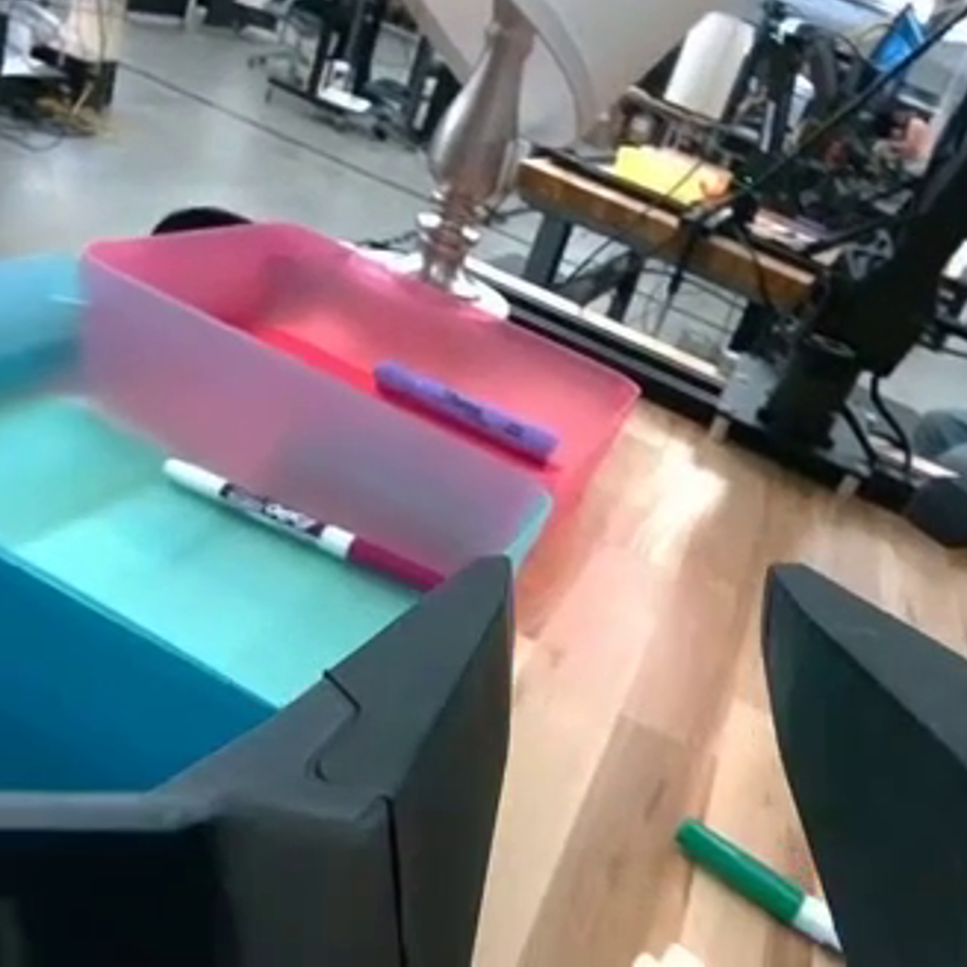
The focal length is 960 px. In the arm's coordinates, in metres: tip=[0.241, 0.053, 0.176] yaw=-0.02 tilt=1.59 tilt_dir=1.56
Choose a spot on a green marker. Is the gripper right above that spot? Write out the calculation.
Green marker: pixel (711, 850)
Spot straight below the gripper: below the image
Error right in the image ≈ 0.100 m
Error up in the image ≈ 0.168 m
Image right, in the arm's axes = (cos(yaw), sin(yaw)) = (cos(-0.02), sin(-0.02)) = (1.000, -0.020)
Image up, in the arm's axes = (-sin(yaw), cos(yaw)) = (0.020, 1.000)
Move = error right · image right + error up · image up = 0.100 · (1.000, -0.020) + 0.168 · (0.020, 1.000) = (0.103, 0.166) m
Goal = tip + move = (0.241, 0.053) + (0.103, 0.166) = (0.344, 0.219) m
Length of the move = √(0.103² + 0.166²) = 0.195 m
Lined up (within 0.02 m)? 0.195 ≥ 0.02, so no
